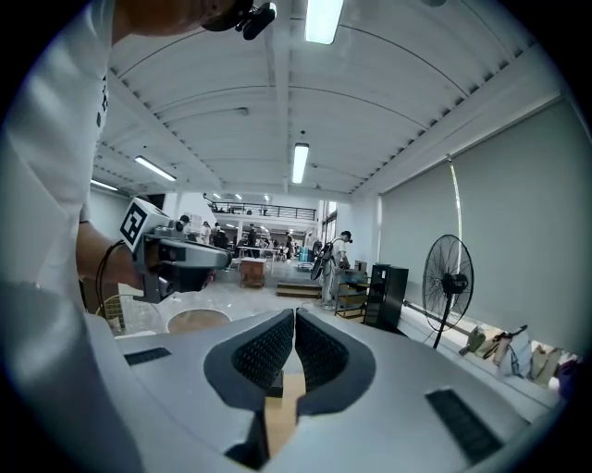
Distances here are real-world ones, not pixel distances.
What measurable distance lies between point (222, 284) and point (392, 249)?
4.198 metres

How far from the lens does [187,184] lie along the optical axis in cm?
340.1

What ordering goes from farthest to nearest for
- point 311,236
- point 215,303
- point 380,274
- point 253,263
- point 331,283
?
point 311,236 → point 253,263 → point 331,283 → point 215,303 → point 380,274

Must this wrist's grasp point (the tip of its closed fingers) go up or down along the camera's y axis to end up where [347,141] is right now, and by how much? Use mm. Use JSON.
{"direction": "up", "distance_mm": 1573}

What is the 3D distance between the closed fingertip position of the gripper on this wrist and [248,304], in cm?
291.7

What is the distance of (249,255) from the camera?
4146 millimetres

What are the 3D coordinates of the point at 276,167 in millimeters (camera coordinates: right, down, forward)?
(-435, -1541, 2827)

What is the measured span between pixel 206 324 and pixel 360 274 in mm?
2863

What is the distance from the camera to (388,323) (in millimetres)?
1637

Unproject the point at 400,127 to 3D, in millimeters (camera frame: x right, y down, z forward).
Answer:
(1413, -1501, 1291)

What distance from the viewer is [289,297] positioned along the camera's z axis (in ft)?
10.294

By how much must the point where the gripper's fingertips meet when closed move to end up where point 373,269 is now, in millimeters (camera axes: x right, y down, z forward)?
(1256, 464, 1916)

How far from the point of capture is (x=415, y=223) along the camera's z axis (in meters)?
1.862

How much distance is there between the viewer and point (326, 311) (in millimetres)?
2551

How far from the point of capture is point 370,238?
291.4 cm

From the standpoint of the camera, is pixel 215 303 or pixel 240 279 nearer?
pixel 215 303

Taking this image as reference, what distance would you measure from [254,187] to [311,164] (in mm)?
1830

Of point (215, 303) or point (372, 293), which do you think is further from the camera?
point (215, 303)

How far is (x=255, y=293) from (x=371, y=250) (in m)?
2.896

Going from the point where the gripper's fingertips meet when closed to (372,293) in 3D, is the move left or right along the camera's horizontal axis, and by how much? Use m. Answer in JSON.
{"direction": "right", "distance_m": 1.226}

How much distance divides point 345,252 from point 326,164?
1.878m

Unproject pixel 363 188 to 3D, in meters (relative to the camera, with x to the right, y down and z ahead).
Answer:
(1.695, -1.209, 3.116)

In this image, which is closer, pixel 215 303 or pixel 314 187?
pixel 215 303

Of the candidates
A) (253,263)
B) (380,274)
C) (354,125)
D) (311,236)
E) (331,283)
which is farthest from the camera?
(311,236)

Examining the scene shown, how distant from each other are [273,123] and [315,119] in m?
0.596

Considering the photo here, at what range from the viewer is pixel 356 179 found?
3.025 meters

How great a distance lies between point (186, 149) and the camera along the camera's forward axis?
192.5cm
